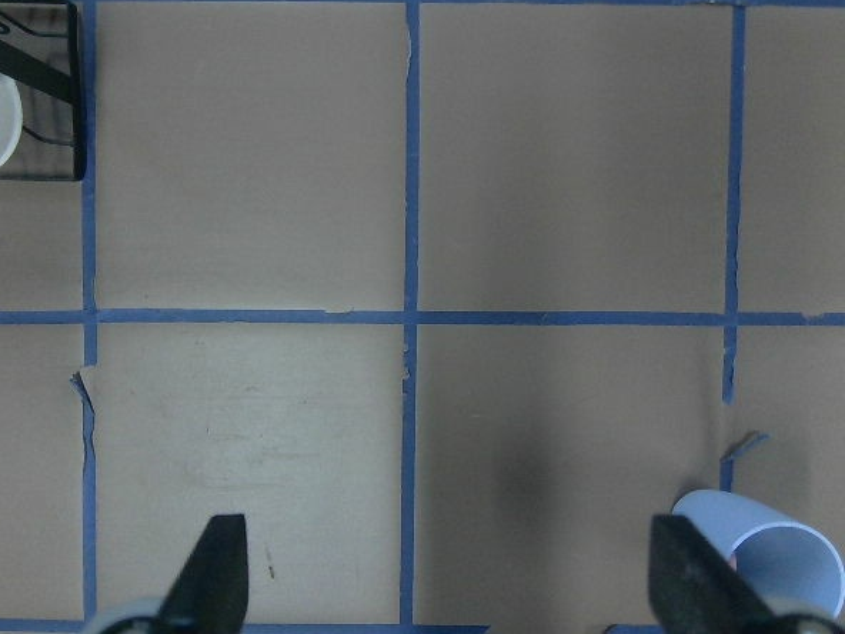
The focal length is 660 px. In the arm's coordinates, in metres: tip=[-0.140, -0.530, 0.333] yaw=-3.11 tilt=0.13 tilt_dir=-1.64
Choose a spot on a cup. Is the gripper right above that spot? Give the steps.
Cup: at (790, 563)
Spot straight below the gripper: (407, 379)
Gap right in the picture ≈ 0.251 m
Gap up in the picture ≈ -0.120 m
Picture right, in the arm's axes = (cos(yaw), sin(yaw)) = (cos(-3.11), sin(-3.11)) = (-1.000, -0.032)
Picture up, in the arm's axes = (-sin(yaw), cos(yaw)) = (0.032, -1.000)
Move = gap right * picture right + gap up * picture up = 0.251 * (-1.000, -0.032) + (-0.120) * (0.032, -1.000) = (-0.255, 0.112) m
Target = tip + move = (-0.140, -0.530) + (-0.255, 0.112) = (-0.395, -0.418) m
Distance to move = sqrt((-0.255)^2 + 0.112^2) = 0.279 m
Lined up (within 0.02 m)? 0.279 >= 0.02, so no
